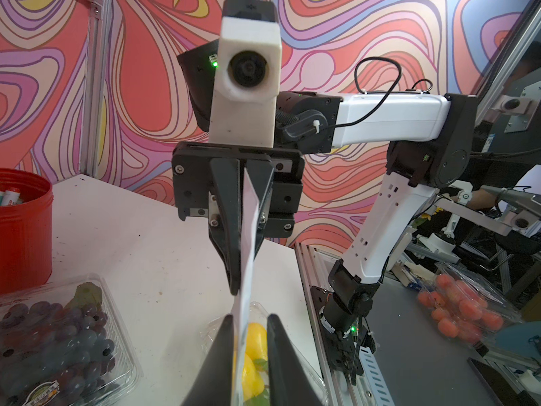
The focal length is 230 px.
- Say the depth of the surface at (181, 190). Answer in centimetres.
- 18.0 cm
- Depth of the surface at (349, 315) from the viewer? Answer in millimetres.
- 480 mm
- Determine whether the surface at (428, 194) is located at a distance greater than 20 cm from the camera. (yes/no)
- yes
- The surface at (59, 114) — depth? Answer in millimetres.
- 545 mm
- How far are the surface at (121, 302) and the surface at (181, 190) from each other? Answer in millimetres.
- 318 mm
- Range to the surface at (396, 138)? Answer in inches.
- 13.4 in
